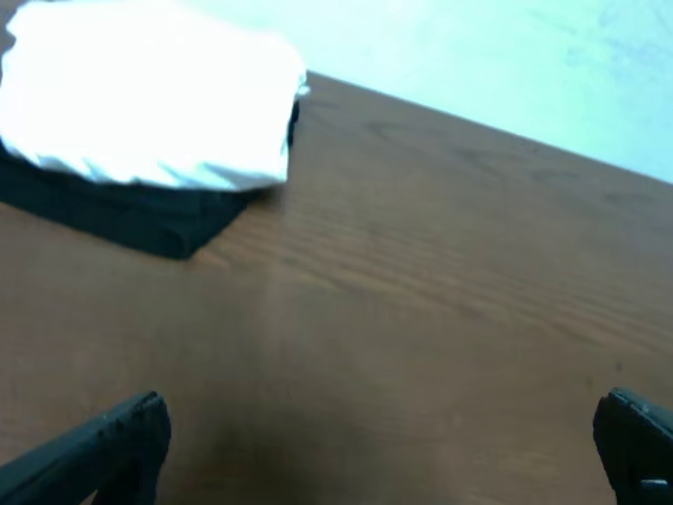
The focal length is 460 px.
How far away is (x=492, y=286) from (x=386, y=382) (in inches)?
5.38

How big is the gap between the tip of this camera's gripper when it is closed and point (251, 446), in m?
0.15

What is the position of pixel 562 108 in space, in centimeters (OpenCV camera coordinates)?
(29.6, -18.8, 56.6)

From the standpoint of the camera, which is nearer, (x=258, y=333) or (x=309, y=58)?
(x=258, y=333)

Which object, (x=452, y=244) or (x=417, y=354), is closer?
(x=417, y=354)

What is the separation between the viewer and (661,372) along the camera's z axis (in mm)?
325

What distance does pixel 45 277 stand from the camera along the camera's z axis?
265mm

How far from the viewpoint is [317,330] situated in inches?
11.05

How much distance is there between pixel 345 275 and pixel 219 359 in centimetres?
10.6

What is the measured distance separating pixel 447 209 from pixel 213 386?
0.26 m

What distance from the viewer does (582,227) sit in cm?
45.5

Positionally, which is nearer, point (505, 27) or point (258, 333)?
point (258, 333)

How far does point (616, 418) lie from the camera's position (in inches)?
3.27

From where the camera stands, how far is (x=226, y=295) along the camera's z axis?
0.933 ft

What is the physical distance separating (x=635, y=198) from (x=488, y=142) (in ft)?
0.67

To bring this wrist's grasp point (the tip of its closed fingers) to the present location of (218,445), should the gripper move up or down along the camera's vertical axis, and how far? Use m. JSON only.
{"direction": "down", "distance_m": 0.057}

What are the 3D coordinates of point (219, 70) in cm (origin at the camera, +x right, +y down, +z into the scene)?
(-8.1, -12.7, 32.6)

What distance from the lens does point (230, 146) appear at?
0.934ft

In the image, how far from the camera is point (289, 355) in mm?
263

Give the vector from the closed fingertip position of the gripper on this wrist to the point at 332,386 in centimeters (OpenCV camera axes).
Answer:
(-1.1, 4.1, 16.0)

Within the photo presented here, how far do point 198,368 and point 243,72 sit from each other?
0.21 metres

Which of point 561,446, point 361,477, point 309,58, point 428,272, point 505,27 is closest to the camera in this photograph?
point 361,477

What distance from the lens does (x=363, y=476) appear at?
222 millimetres

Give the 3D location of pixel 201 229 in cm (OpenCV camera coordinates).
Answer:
(-8.6, -1.5, 30.3)

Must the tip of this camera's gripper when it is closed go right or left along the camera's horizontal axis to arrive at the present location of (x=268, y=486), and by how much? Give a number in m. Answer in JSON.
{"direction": "left", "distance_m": 0.040}

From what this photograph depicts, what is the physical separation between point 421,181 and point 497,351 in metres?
0.20

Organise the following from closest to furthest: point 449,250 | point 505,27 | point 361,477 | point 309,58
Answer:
point 361,477
point 449,250
point 505,27
point 309,58
